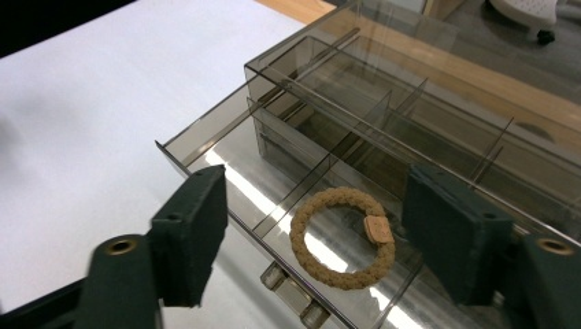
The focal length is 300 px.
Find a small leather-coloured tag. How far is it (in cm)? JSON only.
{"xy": [378, 230], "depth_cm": 15.2}
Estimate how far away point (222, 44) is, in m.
0.397
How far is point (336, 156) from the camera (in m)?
0.174
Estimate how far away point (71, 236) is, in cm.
24.5
